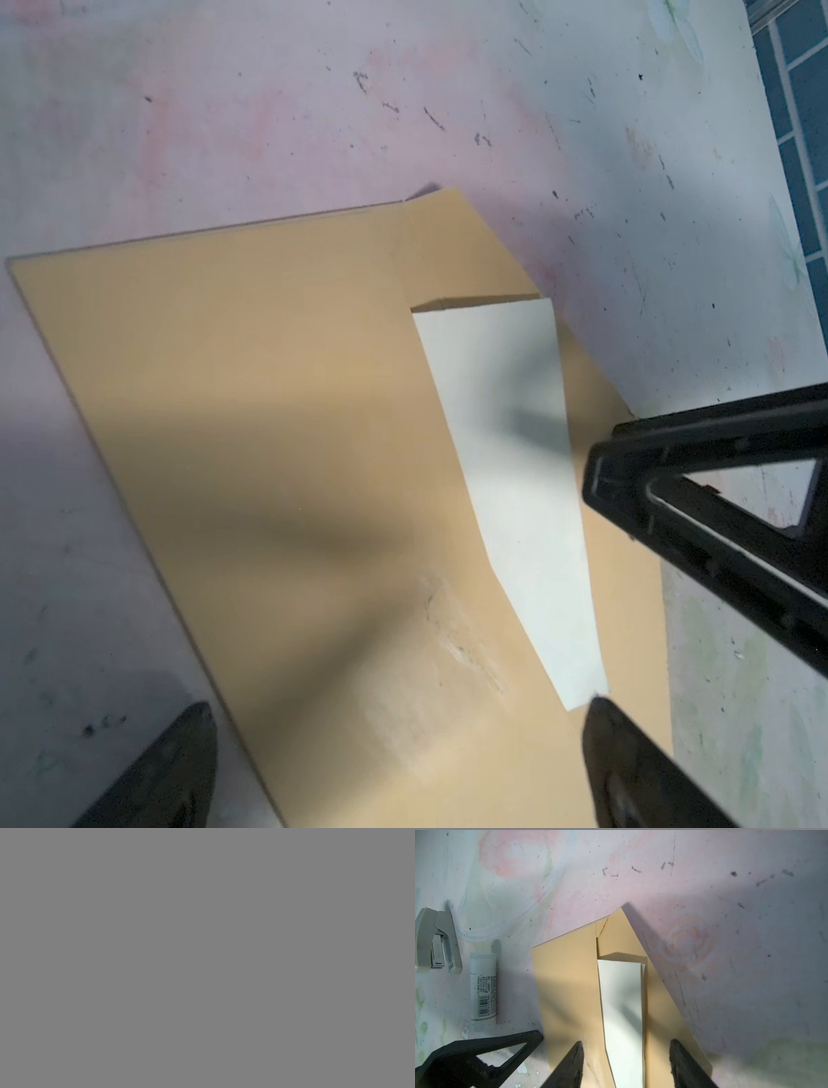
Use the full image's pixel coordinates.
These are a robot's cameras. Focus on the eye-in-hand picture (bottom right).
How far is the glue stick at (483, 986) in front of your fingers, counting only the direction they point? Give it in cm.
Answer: 9.7
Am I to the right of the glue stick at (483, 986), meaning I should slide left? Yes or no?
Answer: yes
